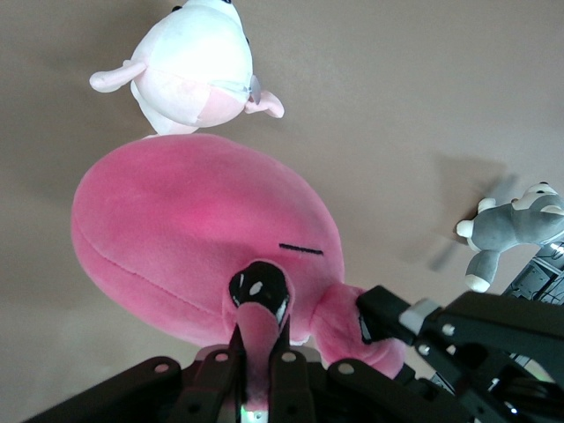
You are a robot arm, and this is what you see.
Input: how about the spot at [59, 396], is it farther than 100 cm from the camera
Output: nope
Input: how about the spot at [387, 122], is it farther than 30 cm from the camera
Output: yep
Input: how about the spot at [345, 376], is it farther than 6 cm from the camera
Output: yep
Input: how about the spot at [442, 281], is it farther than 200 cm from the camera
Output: nope
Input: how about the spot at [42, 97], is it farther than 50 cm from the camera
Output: nope
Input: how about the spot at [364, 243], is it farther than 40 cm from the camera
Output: yep
